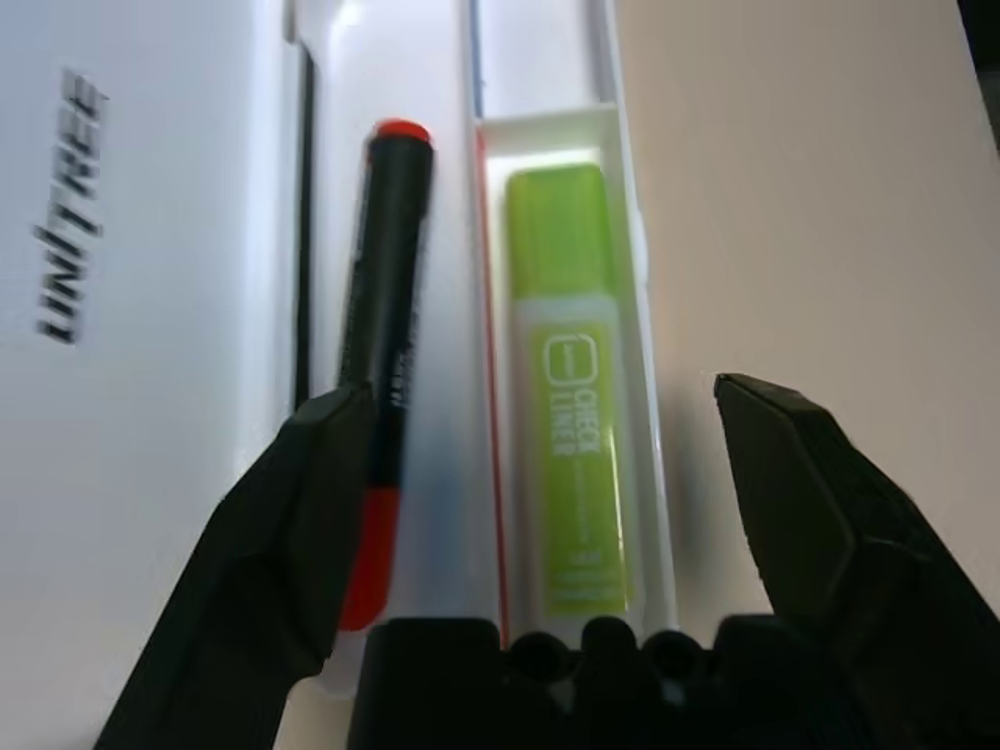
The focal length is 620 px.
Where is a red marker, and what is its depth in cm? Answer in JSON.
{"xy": [377, 358], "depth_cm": 13.8}
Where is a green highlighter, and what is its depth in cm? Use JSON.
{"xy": [574, 457], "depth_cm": 12.9}
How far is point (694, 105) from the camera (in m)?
0.173
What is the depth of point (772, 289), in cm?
15.8
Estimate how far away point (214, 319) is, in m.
0.141
